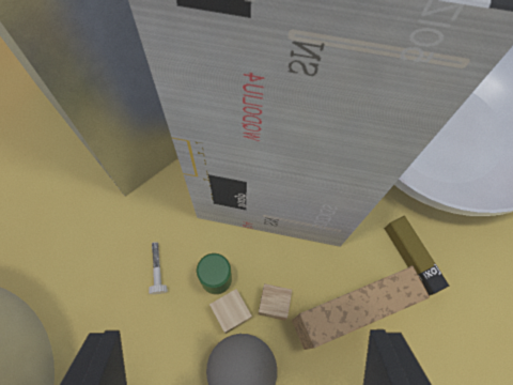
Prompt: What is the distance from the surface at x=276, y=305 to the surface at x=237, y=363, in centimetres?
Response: 4.9

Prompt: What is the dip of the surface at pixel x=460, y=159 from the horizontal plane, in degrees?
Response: 0

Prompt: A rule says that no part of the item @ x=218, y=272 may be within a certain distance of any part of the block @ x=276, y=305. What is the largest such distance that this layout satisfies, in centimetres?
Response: 2.2

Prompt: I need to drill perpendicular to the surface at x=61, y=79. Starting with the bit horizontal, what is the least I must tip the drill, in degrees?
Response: 0

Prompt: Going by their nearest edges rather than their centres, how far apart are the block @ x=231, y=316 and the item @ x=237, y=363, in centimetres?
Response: 0.3

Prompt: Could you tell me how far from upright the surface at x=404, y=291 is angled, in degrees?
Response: 90

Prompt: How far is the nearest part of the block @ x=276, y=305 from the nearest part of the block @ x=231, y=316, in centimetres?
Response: 0.5

